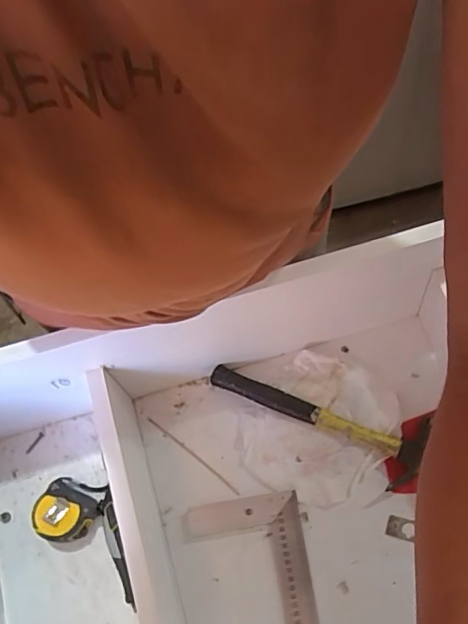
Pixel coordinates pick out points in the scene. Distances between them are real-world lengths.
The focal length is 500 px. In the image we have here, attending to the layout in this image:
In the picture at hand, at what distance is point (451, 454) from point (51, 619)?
56.2cm

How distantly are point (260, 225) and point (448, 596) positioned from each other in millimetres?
234

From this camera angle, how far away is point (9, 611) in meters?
0.579

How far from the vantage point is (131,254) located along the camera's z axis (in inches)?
12.01

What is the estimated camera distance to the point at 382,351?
67.6cm

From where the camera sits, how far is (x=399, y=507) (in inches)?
22.30

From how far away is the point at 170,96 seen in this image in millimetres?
252

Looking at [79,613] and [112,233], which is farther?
[79,613]

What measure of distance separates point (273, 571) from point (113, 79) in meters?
0.510

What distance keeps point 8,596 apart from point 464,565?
1.937ft

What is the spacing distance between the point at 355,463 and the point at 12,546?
0.444 metres

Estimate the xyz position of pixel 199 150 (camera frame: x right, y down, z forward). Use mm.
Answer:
(-13, -70, 267)

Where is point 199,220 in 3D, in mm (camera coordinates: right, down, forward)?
(-16, -44, 299)

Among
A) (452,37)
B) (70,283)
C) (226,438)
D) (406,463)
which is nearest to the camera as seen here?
(452,37)

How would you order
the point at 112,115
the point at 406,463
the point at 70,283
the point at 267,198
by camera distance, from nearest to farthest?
1. the point at 112,115
2. the point at 267,198
3. the point at 70,283
4. the point at 406,463

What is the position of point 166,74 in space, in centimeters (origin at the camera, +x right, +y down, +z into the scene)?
(-2.4, -9.0, 24.1)

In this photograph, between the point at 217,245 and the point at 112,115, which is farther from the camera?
the point at 217,245

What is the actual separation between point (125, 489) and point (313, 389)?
0.874 ft

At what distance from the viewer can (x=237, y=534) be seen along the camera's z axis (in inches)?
22.69

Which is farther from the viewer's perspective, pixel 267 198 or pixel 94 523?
pixel 94 523

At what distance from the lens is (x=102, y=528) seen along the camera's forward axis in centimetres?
60.2

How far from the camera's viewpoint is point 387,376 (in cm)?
65.4

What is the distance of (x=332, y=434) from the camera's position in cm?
60.6
